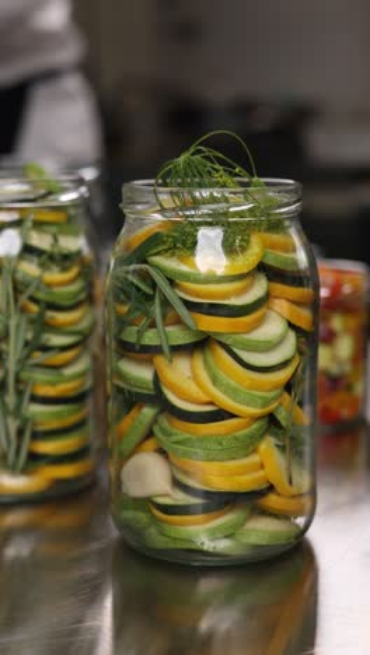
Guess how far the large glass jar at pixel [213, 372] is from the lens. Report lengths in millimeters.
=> Somewhere near 789 mm.
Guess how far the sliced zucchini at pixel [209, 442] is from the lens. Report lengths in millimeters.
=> Somewhere near 794 mm.
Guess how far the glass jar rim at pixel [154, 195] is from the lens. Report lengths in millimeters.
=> Somewhere near 807 mm.
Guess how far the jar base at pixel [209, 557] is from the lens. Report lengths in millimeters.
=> Somewhere near 805 mm.
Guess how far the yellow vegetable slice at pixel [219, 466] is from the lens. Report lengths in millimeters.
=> Somewhere near 795 mm.
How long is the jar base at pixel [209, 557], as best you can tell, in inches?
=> That's around 3.4 in.
